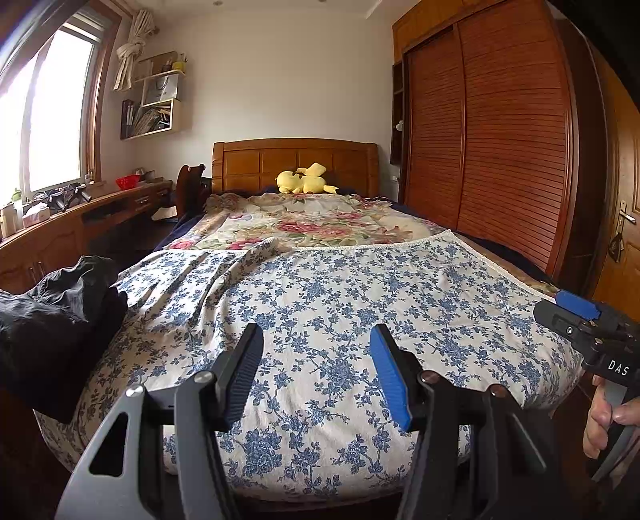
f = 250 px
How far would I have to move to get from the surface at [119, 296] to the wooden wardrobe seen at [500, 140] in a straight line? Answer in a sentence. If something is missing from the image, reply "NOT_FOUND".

The actual distance between the surface at [119, 296] and the wooden wardrobe seen at [500, 140] is close to 59.4 inches.

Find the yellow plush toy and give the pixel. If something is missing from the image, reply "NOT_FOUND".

[304, 182]

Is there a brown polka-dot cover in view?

no

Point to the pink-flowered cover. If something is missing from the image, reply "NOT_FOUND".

[311, 227]

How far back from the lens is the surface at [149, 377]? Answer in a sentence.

The surface at [149, 377] lies at roughly 12.0 inches from the camera.

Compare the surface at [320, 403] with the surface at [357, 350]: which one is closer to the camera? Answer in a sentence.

Between the surface at [320, 403] and the surface at [357, 350], the one that comes first in depth is the surface at [320, 403].

